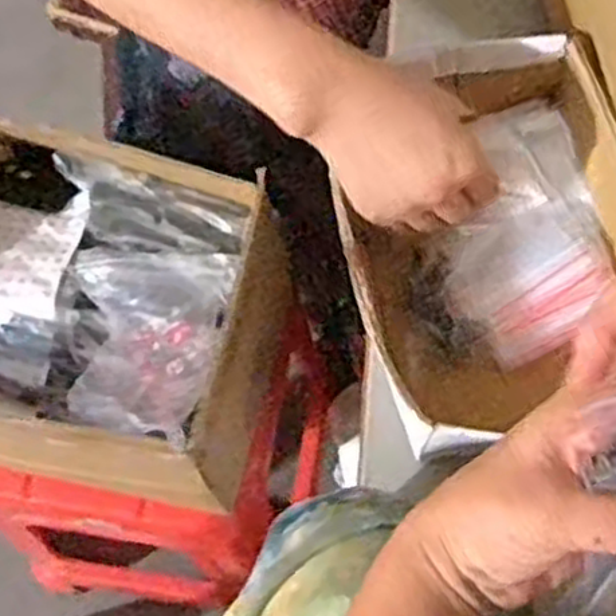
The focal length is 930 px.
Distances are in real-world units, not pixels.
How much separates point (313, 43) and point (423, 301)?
169 mm

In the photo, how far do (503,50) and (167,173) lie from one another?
0.35 m

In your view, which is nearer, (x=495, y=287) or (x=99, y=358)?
(x=495, y=287)

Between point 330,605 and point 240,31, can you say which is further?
point 240,31

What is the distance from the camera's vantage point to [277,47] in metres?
0.52

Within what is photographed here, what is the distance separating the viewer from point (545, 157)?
2.041 feet

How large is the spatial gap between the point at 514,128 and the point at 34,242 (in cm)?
42.0

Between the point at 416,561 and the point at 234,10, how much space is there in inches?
12.61

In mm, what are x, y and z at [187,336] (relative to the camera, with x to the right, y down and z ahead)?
(-98, 23, 757)

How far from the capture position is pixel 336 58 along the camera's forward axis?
516 mm

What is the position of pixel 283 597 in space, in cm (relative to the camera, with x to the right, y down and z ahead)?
(-1.1, 13.0, 41.0)

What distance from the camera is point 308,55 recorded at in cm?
51.7

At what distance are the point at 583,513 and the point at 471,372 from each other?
257 mm

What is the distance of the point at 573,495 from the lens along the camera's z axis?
32.3 cm

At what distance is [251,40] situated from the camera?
0.52 meters

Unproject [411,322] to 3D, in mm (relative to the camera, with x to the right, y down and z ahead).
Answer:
(66, 10, 589)

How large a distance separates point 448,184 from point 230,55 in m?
0.14

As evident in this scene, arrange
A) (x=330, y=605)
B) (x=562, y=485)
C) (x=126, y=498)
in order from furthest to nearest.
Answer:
1. (x=126, y=498)
2. (x=330, y=605)
3. (x=562, y=485)

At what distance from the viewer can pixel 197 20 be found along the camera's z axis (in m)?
0.52

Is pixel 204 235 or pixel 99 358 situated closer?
pixel 99 358

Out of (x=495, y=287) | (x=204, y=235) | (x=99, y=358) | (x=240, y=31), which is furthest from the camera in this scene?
(x=204, y=235)

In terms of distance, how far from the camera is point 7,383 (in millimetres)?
745

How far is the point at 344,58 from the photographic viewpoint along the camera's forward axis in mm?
515
